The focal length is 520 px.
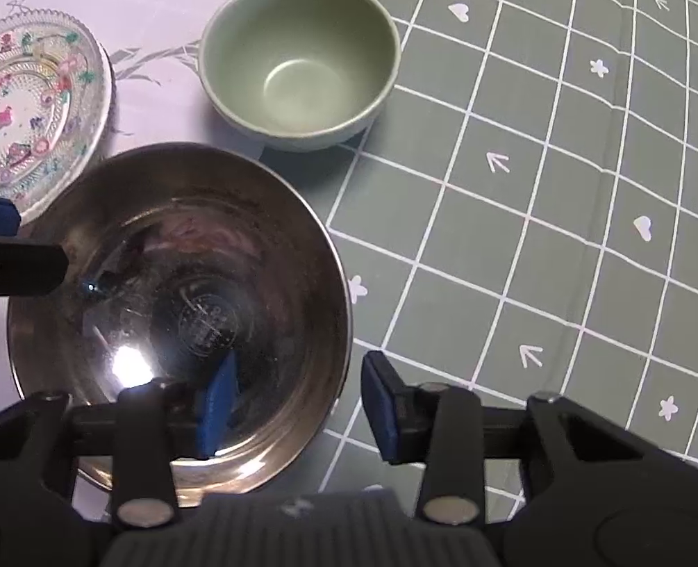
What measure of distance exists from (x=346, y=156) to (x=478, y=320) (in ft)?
0.375

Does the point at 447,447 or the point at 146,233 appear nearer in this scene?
the point at 447,447

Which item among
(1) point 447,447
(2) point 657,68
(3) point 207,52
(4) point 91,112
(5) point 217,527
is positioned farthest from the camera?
(2) point 657,68

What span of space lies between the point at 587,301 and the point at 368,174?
0.470 feet

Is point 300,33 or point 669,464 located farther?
point 300,33

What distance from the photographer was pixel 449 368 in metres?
0.264

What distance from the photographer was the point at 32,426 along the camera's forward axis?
0.244 feet

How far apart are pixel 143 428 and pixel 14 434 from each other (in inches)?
0.91

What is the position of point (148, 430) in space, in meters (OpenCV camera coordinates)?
(-0.033, 0.025, 0.081)

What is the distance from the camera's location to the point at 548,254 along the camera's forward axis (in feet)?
0.902

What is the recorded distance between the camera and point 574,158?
28.5 centimetres

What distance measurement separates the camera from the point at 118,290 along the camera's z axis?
176 mm

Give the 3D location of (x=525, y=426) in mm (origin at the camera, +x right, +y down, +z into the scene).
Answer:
(31, 26, 86)

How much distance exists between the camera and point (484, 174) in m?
0.282

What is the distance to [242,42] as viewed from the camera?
0.839 ft

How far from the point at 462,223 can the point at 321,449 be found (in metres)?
0.140

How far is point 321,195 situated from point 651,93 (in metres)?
0.237

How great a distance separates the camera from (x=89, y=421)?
0.083 metres

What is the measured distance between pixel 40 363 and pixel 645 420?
303 mm

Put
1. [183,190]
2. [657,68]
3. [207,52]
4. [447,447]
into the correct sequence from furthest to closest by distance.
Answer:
1. [657,68]
2. [207,52]
3. [183,190]
4. [447,447]

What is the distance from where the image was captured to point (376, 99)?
229 millimetres

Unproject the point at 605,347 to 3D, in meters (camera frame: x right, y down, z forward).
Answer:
(0.145, 0.038, 0.267)
